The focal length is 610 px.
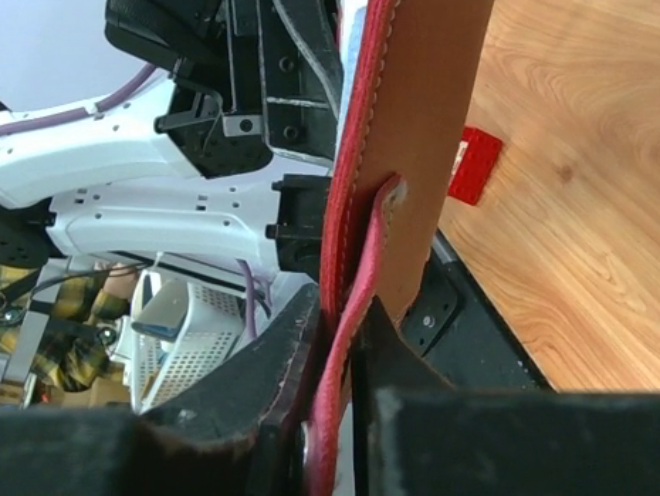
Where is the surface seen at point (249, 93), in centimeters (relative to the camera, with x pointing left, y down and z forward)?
(3.7, -7.2, 28.2)

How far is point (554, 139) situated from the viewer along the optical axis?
477 mm

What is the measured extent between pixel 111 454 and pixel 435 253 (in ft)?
1.804

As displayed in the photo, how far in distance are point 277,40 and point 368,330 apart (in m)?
0.186

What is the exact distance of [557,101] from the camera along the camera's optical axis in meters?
0.485

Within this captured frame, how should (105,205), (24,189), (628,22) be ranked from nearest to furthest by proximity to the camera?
(628,22) → (24,189) → (105,205)

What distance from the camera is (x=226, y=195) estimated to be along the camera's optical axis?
1.740ft

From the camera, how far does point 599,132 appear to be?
43.4cm

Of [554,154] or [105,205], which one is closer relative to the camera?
[554,154]

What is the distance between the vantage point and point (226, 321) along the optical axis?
3.207 feet

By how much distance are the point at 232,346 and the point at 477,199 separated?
592 millimetres

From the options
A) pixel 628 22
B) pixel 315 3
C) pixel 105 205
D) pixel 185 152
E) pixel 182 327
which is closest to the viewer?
pixel 315 3

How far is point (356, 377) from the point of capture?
0.089 metres

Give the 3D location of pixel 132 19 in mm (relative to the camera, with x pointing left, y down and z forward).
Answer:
(105, -122, 326)

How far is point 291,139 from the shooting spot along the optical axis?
272 millimetres

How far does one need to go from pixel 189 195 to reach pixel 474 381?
28.2 centimetres

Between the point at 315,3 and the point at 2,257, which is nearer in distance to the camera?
the point at 315,3

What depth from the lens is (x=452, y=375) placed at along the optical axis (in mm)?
499

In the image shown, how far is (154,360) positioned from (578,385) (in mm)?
777

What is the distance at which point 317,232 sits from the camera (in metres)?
0.515

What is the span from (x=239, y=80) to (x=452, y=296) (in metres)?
0.310

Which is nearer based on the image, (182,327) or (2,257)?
(2,257)

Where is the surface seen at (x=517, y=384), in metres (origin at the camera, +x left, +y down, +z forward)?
(-0.135, 0.098, 0.434)
